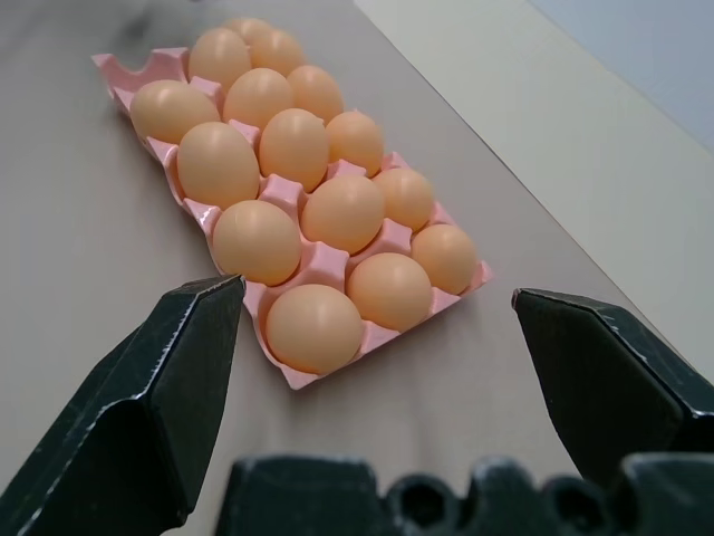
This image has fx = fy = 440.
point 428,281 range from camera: 22.2 centimeters
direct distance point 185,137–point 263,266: 7.8 centimeters
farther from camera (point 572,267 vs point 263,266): point 572,267
